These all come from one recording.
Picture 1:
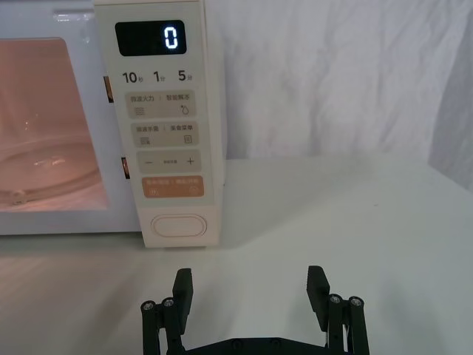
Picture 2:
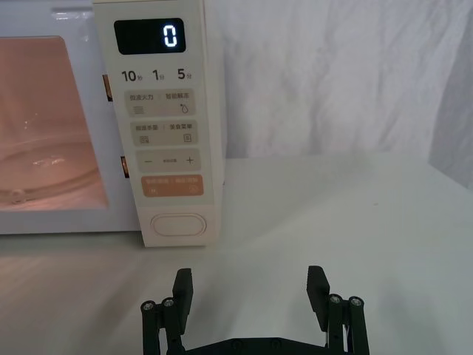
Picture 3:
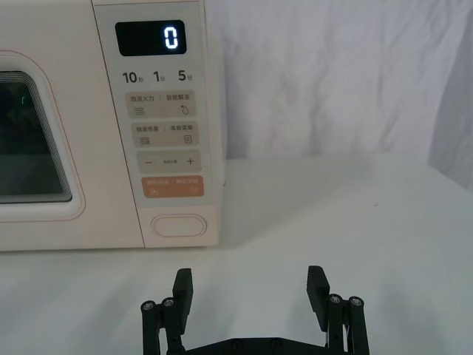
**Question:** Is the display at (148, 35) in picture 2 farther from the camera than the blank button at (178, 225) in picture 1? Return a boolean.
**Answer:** false

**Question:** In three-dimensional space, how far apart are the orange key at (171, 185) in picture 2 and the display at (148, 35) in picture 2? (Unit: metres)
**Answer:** roughly 0.129 m

